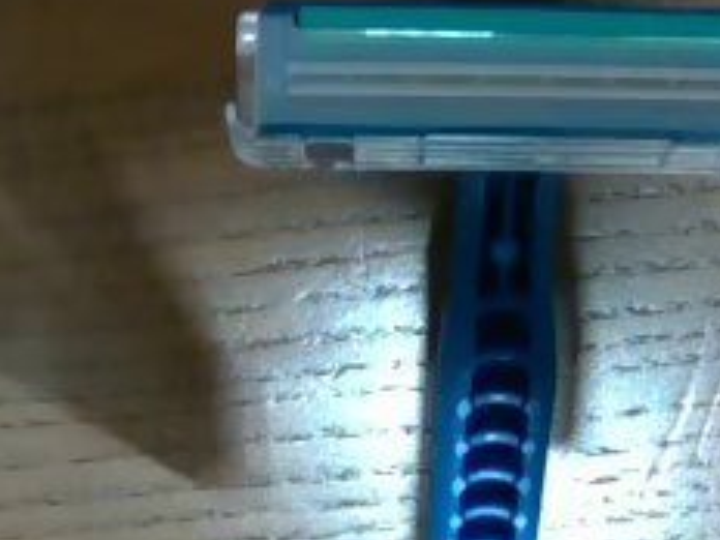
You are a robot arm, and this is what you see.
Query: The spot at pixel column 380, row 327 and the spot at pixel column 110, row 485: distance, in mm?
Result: It's about 34 millimeters.
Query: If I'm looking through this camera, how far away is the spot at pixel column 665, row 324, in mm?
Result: Somewhere near 99 millimeters.
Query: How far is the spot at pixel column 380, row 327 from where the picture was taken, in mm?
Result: Somewhere near 98 millimeters.
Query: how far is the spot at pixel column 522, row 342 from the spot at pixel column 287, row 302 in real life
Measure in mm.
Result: Close to 23 millimeters.
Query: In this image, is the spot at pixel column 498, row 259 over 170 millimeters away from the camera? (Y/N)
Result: N
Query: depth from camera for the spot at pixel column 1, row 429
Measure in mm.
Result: Its depth is about 104 millimeters.
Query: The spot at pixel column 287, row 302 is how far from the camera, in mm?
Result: I'd say 97 millimeters.
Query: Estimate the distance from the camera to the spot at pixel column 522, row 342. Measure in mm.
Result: Around 89 millimeters.
